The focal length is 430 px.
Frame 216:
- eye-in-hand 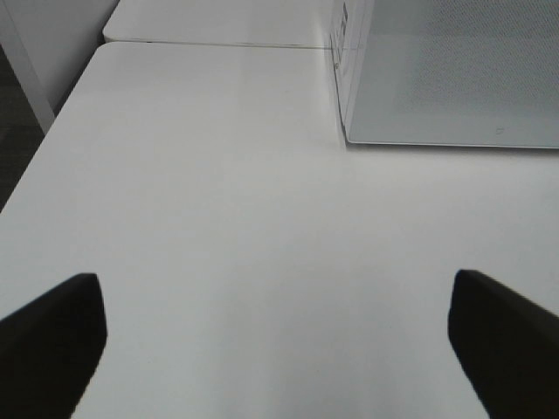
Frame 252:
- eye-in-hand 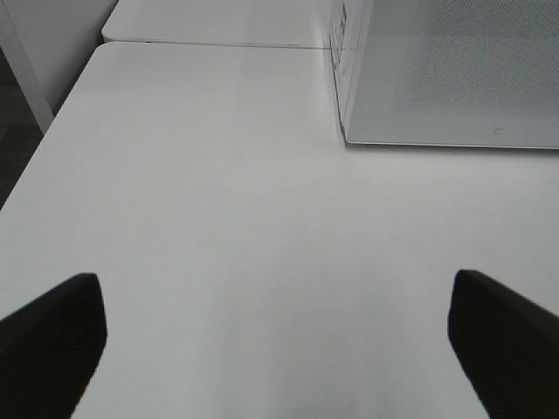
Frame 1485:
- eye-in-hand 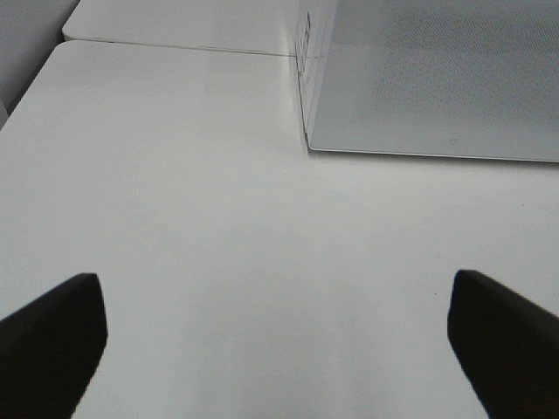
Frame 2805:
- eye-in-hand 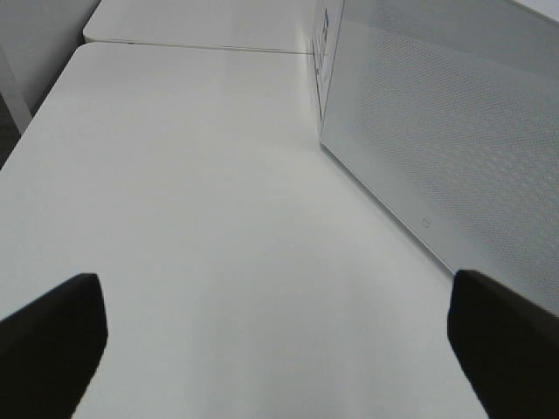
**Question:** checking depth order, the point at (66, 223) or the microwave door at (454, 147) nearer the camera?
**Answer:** the microwave door at (454, 147)

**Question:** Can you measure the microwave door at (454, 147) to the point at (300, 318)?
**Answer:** 18.9 centimetres

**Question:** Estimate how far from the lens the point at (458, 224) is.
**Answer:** 37.4 centimetres

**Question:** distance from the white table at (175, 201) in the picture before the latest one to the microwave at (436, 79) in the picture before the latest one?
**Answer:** 28.6 centimetres

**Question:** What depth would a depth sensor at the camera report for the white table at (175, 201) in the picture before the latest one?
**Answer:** 43.9 centimetres

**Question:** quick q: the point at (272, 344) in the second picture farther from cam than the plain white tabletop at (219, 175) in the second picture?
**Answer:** nope

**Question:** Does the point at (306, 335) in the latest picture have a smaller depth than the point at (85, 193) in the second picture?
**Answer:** yep

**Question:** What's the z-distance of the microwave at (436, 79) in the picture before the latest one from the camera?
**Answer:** 42.5 centimetres

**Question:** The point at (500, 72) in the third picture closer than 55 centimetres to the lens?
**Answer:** yep

